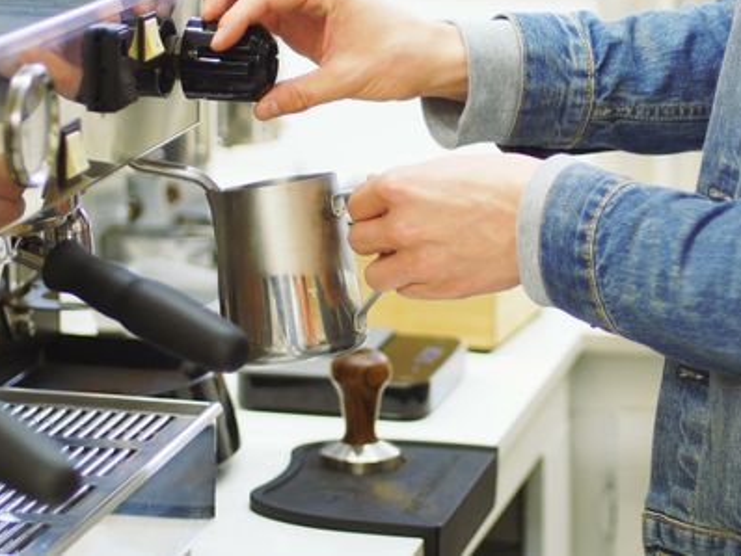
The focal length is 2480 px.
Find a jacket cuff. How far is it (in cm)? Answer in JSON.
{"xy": [576, 238], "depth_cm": 139.4}
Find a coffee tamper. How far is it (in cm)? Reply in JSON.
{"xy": [360, 413], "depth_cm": 179.8}
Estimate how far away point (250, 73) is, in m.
1.501
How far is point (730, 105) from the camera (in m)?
1.491
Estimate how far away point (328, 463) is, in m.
1.799
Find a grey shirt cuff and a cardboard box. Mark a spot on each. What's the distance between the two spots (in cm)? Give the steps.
Grey shirt cuff: pixel (535, 227), depth ≈ 140.7 cm
Cardboard box: pixel (457, 317), depth ≈ 213.7 cm
Difference in the image plane ≈ 10.7 cm
Depth difference = 213.7 − 140.7 = 73.0 cm
Total distance = √(difference in the image plane² + depth difference²) = √(10.7² + 73.0²) = 73.8 cm
